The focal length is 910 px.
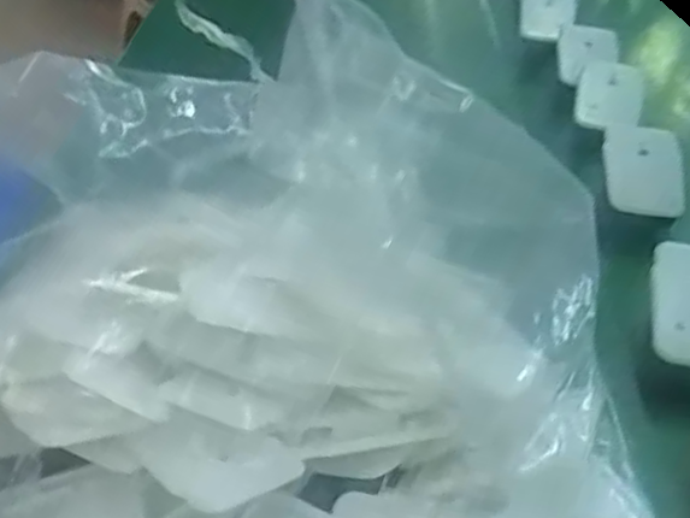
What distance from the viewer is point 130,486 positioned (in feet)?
1.046

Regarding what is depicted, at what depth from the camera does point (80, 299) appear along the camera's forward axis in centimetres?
33.1

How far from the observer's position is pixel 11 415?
32.1 centimetres

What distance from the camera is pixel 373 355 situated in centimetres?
33.9

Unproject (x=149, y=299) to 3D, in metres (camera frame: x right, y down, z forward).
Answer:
(-0.074, 0.015, 0.346)

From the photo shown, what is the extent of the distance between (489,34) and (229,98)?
21.22 inches

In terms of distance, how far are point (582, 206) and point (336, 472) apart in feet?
0.427

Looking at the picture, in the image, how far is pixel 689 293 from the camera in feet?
1.327

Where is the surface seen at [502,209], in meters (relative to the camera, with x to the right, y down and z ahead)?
(0.059, -0.019, 0.343)

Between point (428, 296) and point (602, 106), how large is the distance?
278 mm

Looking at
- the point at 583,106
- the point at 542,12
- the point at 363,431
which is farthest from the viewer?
the point at 542,12

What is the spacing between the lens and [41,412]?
1.040 ft

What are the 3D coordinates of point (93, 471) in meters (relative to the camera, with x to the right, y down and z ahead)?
(-0.089, 0.076, 0.325)

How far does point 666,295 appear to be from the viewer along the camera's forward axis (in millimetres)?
403

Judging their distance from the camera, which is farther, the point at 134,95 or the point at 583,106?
the point at 583,106

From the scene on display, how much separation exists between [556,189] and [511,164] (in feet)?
0.062

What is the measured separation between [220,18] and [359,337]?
0.844 meters

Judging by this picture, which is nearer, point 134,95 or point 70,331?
point 134,95

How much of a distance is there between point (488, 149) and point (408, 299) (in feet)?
0.275

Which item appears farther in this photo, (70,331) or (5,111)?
(70,331)

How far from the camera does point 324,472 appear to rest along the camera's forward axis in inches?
12.95

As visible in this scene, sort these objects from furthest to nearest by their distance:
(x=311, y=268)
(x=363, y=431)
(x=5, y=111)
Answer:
(x=311, y=268), (x=363, y=431), (x=5, y=111)

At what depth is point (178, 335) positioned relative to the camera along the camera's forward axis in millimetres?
343
